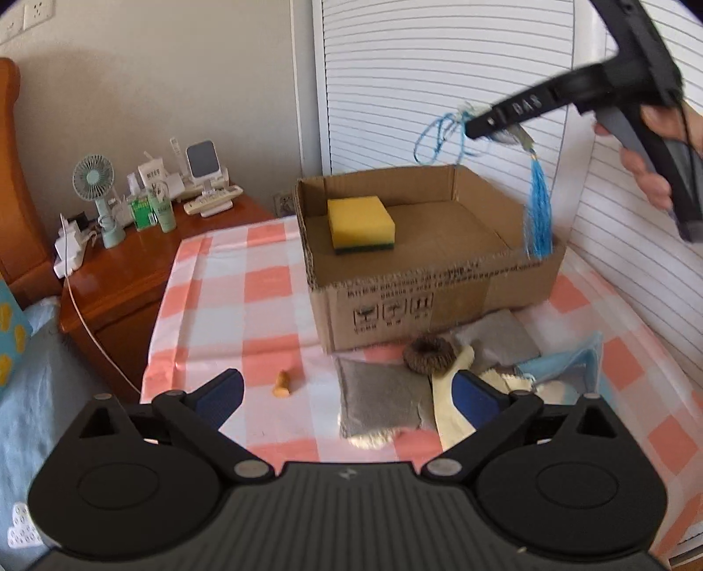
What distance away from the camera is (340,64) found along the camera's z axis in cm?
73.4

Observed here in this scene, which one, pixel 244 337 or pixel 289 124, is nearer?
pixel 244 337

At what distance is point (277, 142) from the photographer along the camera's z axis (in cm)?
92.2

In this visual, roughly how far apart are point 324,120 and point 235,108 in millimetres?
278

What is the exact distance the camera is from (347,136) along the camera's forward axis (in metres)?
0.865

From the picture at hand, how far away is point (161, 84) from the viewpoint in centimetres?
61.4

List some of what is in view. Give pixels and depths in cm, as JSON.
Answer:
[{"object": "yellow sponge", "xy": [360, 224], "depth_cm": 35.8}, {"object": "open cardboard box", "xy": [422, 299], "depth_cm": 26.3}, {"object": "light blue cloth", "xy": [567, 365], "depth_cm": 22.0}, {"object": "nightstand", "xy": [128, 264], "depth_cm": 52.0}, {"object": "brown scrunchie", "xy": [429, 354], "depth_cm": 25.6}, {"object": "grey cloth", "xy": [501, 338], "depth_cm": 26.3}]

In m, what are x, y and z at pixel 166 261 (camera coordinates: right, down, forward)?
(-0.321, -0.058, 0.518)

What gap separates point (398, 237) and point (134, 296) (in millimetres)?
441

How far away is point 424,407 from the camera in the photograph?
22.4 cm

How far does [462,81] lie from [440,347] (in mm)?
519

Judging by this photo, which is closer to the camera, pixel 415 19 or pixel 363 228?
pixel 363 228

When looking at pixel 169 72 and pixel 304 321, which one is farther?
pixel 169 72

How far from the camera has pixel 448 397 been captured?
8.47 inches

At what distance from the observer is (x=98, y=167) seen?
1.640 feet

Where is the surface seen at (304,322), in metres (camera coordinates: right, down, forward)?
(-0.042, 0.028, 0.320)

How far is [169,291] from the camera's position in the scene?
1.207 ft

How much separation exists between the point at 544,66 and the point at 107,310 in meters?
0.828
